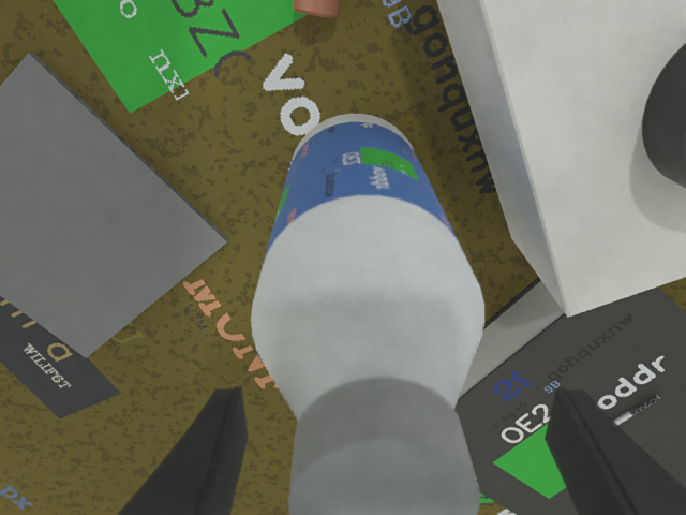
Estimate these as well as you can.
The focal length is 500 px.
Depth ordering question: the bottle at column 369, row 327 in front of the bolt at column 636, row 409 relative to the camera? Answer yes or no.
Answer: yes
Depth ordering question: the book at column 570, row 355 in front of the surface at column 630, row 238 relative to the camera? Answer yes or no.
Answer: no
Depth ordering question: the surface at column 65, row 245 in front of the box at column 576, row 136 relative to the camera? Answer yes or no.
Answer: no
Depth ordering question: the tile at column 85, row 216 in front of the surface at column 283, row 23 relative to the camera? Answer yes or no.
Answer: no
